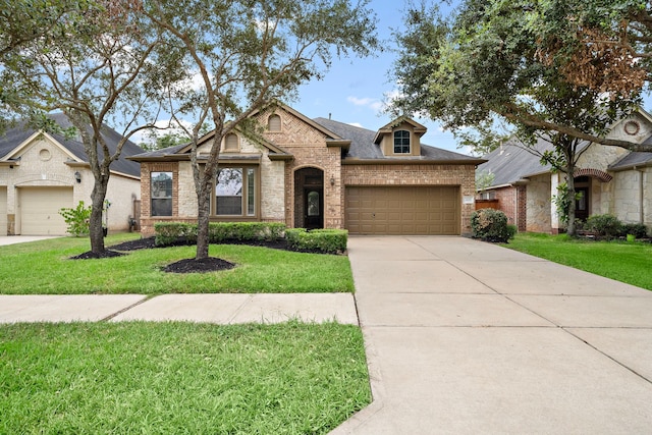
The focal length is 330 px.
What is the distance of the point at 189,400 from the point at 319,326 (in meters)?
1.60

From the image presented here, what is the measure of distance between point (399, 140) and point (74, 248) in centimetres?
1258

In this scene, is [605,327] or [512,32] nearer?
[605,327]

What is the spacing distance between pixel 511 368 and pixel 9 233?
20829 mm

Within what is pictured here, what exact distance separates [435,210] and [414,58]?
7064mm

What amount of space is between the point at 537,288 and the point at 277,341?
176 inches

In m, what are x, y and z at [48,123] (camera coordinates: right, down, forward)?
(-5.04, -1.70, 5.97)

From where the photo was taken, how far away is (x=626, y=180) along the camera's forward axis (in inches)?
561

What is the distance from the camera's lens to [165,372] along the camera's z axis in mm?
2596

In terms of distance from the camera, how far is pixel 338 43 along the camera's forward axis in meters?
7.86

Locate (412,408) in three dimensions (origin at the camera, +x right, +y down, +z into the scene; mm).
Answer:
(576, 1274, 2201)

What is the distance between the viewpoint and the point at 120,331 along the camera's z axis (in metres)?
3.46

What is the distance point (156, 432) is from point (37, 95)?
562 centimetres

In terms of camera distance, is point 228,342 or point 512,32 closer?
point 228,342

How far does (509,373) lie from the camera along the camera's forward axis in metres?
2.61

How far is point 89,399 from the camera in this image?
2.24 meters

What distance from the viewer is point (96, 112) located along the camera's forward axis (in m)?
9.93

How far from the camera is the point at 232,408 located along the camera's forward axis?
2135 mm

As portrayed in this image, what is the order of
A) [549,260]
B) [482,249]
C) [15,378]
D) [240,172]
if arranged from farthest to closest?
[240,172] > [482,249] > [549,260] > [15,378]

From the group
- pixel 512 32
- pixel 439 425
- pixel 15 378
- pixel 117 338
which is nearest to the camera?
pixel 439 425

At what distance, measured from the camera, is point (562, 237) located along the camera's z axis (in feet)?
46.3

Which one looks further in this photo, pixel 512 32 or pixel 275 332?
pixel 512 32

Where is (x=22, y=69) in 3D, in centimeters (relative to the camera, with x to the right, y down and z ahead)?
(-656, -320, 712)
